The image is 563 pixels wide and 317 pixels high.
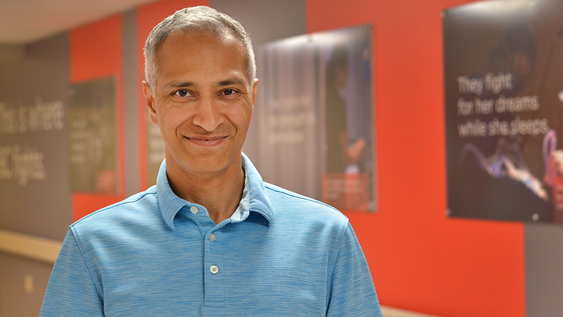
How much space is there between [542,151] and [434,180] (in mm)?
574

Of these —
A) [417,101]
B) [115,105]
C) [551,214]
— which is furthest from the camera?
[115,105]

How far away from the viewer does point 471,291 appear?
8.61 feet

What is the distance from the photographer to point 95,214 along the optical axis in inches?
41.8

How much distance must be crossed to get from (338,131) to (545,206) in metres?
1.21

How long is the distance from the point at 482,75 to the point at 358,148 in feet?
2.66

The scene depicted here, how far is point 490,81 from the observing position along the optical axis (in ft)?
8.21

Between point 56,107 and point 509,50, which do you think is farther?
point 56,107

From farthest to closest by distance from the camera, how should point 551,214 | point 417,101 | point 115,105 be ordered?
point 115,105 → point 417,101 → point 551,214

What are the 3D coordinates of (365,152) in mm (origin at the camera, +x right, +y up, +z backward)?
(469, 32, -3045)

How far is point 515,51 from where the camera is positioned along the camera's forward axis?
2402mm

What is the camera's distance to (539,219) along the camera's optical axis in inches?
93.0

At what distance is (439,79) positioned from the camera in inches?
108

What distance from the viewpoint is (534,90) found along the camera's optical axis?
7.68ft

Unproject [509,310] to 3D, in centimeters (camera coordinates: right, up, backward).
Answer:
(104, -69, -250)

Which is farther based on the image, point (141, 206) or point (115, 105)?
point (115, 105)

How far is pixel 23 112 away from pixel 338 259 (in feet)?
20.2

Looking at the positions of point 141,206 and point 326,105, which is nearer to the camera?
point 141,206

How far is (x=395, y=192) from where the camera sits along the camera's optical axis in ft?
9.68

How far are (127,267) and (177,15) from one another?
0.49 metres

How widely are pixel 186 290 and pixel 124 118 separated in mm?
4083

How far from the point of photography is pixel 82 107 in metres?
5.28

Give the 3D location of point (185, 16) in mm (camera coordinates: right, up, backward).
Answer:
(-186, 274, -1062)
